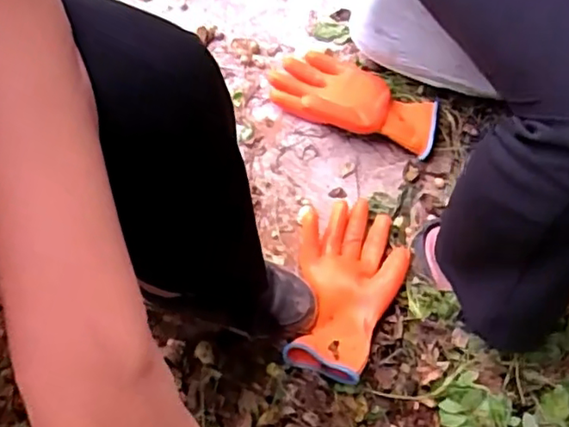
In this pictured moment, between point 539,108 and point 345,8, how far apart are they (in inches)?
22.75

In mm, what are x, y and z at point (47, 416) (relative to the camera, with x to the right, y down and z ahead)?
(-96, 83, 257)

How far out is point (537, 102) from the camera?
489 mm

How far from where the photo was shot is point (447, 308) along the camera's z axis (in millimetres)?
726

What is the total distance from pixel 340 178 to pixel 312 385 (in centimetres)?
29.3

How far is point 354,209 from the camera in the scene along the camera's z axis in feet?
2.735

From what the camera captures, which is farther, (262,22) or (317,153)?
(262,22)

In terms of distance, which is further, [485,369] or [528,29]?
[485,369]

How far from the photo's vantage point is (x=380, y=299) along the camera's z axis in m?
0.743

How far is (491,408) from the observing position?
67.9 cm

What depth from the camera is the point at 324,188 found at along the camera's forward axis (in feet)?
2.872

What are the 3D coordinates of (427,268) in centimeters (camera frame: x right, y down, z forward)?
(18.4, 7.0, 78.9)

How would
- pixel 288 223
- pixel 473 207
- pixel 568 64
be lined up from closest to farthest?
pixel 568 64
pixel 473 207
pixel 288 223

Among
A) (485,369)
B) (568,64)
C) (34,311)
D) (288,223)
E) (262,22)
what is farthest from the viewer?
(262,22)

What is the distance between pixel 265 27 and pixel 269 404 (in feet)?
1.952

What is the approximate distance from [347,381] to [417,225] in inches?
9.08

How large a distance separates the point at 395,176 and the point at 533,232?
377mm

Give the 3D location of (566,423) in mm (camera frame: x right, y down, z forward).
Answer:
(313, 232, 672)

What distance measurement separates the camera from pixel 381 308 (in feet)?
2.441

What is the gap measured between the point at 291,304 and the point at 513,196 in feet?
1.062

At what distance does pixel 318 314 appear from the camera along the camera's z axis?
2.523ft

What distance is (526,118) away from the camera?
20.26 inches

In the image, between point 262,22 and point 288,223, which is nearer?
point 288,223
